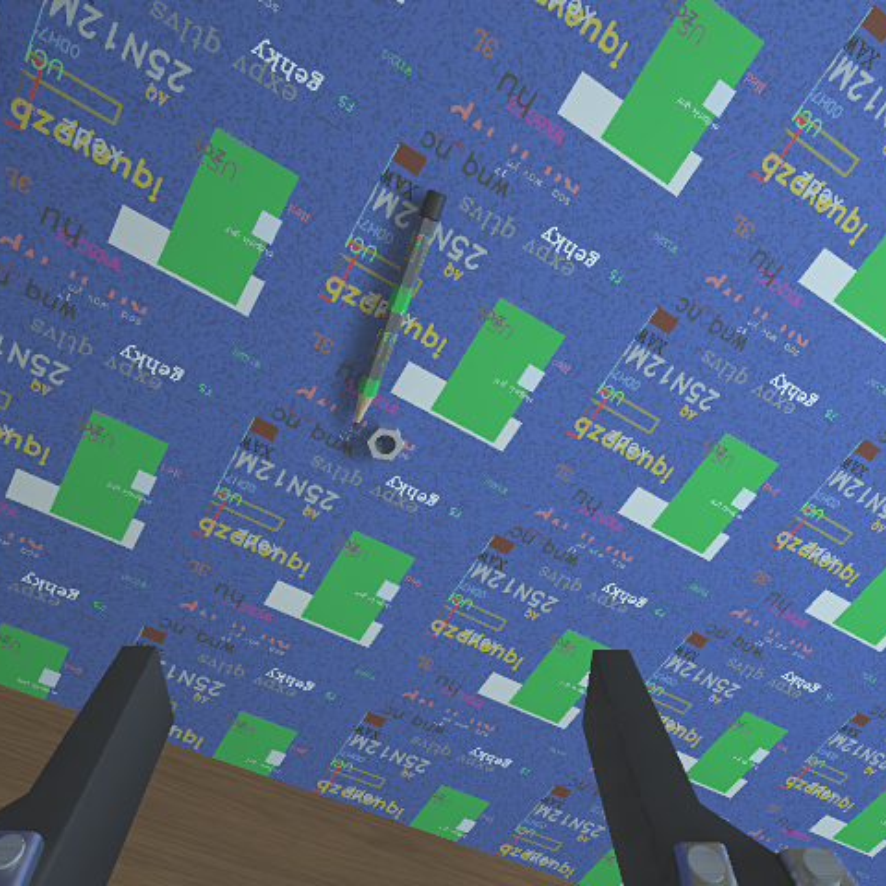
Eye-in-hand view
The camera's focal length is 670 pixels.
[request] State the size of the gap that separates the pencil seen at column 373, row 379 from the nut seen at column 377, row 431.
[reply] 0.4 inches
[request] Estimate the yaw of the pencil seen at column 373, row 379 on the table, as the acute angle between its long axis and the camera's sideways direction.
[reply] 69°
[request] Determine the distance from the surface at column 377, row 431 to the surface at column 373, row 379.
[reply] 1.3 inches
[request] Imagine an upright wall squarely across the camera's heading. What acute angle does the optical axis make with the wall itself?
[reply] 24°
